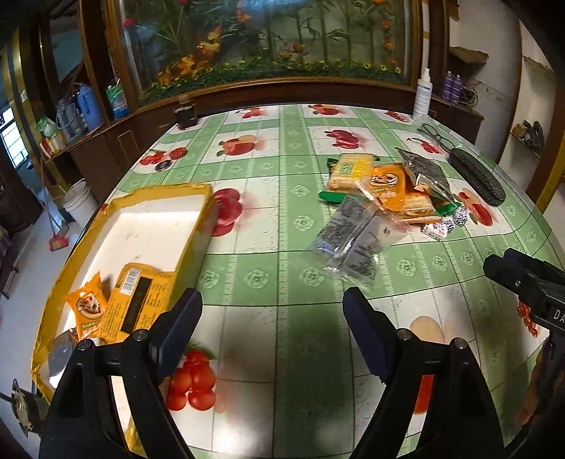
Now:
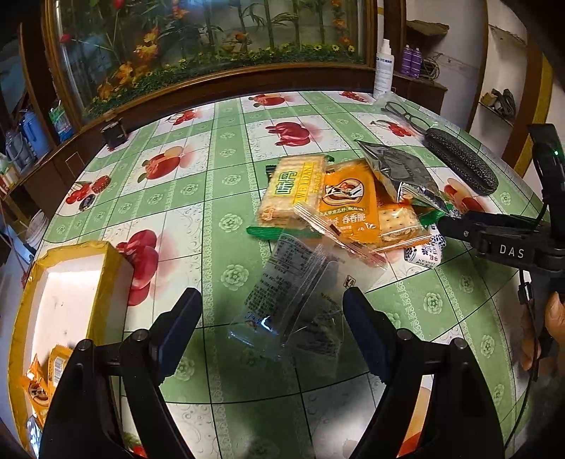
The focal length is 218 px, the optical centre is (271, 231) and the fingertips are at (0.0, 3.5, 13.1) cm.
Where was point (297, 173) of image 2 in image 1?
[354, 164]
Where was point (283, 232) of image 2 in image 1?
[347, 195]
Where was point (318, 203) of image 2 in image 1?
[367, 184]
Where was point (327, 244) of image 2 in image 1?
[374, 207]
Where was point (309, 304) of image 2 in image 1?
[362, 237]
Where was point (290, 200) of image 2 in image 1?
[350, 178]
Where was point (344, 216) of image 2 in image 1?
[382, 193]
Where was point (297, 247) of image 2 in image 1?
[356, 204]
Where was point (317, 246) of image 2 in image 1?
[368, 206]
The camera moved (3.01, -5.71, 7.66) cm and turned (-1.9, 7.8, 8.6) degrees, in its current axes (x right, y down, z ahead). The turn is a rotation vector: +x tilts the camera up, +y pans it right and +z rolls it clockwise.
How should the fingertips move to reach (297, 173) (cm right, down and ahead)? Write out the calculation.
Match in image 1: (354, 164)
Lens distortion: too large to triangulate
Depth ≈ 19.3 cm
Right of the camera = (x - centre x) · depth / focal length = (297 - 271) · 19.3 / 218 = 2.3 cm
Down from the camera = (y - centre y) · depth / focal length = (173 - 231) · 19.3 / 218 = -5.1 cm
Offset = (right, down, depth) - fingertips = (2.3, -5.1, 19.3) - (0.0, 3.5, 13.1) = (2.3, -8.6, 6.2) cm
Between the fingers? no
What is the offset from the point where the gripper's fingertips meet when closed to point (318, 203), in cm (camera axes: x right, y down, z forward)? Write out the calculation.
Match in image 1: (367, 184)
Lens distortion: too large to triangulate
Depth ≈ 16.7 cm
Right of the camera = (x - centre x) · depth / focal length = (318 - 271) · 16.7 / 218 = 3.6 cm
Down from the camera = (y - centre y) · depth / focal length = (203 - 231) · 16.7 / 218 = -2.1 cm
Offset = (right, down, depth) - fingertips = (3.6, -2.1, 16.7) - (0.0, 3.5, 13.1) = (3.6, -5.6, 3.6) cm
Between the fingers? no
